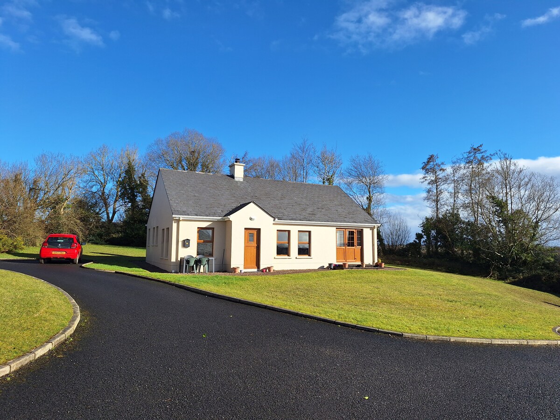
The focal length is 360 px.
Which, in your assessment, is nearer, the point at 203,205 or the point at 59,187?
the point at 203,205

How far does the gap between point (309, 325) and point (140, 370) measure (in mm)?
3979

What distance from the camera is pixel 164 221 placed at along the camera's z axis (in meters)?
20.6

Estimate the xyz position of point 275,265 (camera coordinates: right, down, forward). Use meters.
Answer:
(-0.25, 3.16, 20.42)

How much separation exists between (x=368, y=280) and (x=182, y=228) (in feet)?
32.0

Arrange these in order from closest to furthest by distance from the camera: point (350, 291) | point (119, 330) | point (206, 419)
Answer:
1. point (206, 419)
2. point (119, 330)
3. point (350, 291)

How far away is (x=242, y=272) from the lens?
61.7 ft

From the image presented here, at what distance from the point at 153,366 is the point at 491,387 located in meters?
4.72

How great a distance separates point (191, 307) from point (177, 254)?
9.66m

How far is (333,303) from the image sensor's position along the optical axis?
11.3 meters

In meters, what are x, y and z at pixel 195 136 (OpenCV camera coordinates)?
(-10.22, -8.97, 43.69)

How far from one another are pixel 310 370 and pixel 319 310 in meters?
4.42

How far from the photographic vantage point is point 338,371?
5.24m

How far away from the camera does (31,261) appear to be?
20.8 metres

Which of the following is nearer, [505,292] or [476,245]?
[505,292]

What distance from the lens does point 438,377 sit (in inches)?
206

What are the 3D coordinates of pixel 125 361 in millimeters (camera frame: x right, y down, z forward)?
(-2254, 2213, 5262)

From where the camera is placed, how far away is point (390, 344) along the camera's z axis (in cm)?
686

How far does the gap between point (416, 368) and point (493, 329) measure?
4.59 metres

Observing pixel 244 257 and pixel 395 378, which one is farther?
pixel 244 257

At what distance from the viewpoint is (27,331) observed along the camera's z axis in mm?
6137

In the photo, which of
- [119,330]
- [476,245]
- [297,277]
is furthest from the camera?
[476,245]

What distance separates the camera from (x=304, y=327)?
7.78 m
